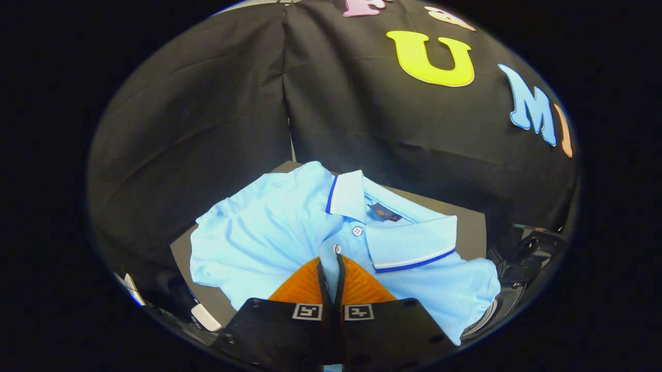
> How much more depth does the point at (345,160) have than the point at (292,107)? Report lengths in centimeters.
Around 14.1 cm deeper.
> Distance of the point at (243,212) from camera < 39 cm?
Yes.
> From where this photo was taken, how far away is the point at (345,169)? Report lengths in centimeters.
75.9 cm from the camera.
